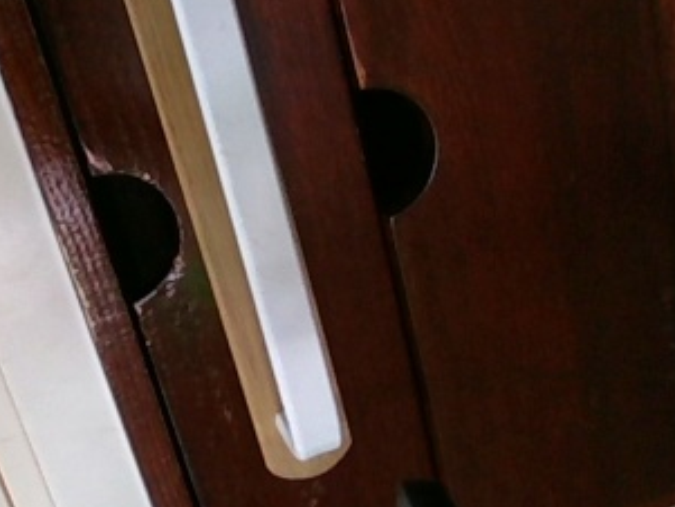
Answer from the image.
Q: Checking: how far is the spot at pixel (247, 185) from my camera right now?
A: about 0.220m
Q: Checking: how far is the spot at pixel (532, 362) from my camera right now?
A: about 0.311m
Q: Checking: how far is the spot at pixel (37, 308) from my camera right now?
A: about 0.246m
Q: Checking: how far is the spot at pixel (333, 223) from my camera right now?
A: about 0.268m
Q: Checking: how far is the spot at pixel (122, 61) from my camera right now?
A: about 0.231m
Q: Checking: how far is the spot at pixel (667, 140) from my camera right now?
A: about 0.300m
